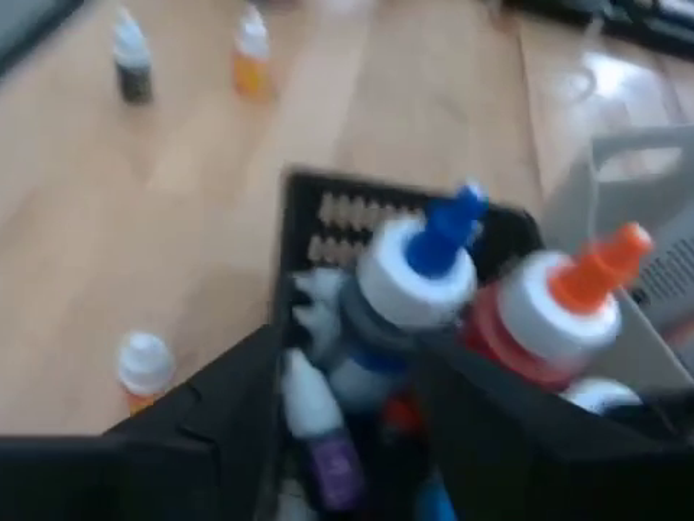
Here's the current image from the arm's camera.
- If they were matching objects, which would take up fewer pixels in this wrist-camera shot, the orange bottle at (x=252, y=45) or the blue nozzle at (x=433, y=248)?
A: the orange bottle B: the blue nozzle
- A
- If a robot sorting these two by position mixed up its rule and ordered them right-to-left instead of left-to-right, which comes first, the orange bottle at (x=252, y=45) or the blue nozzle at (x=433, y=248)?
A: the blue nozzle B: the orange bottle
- A
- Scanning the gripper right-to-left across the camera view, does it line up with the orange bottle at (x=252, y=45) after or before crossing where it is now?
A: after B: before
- A
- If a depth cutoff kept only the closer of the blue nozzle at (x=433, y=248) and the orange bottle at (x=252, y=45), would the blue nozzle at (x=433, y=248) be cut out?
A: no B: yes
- A
